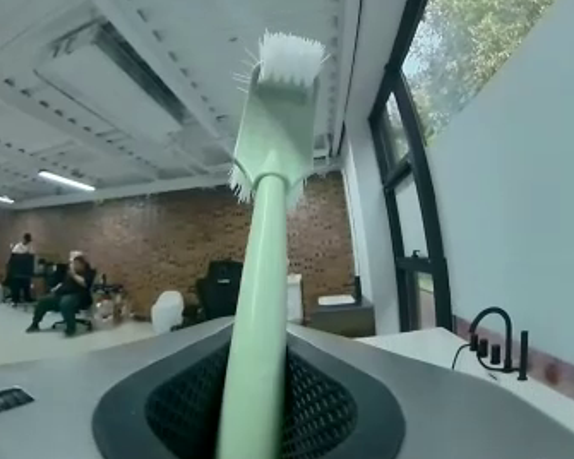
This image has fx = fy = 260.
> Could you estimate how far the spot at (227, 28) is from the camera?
Roughly 74.3 in.
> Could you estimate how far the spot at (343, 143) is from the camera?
Roughly 168.7 in.
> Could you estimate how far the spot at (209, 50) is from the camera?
Roughly 83.9 in.
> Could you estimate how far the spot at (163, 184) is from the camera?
Roughly 213.4 in.
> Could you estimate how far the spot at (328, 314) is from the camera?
Roughly 84.0 in.
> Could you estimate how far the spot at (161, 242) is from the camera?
Roughly 207.9 in.
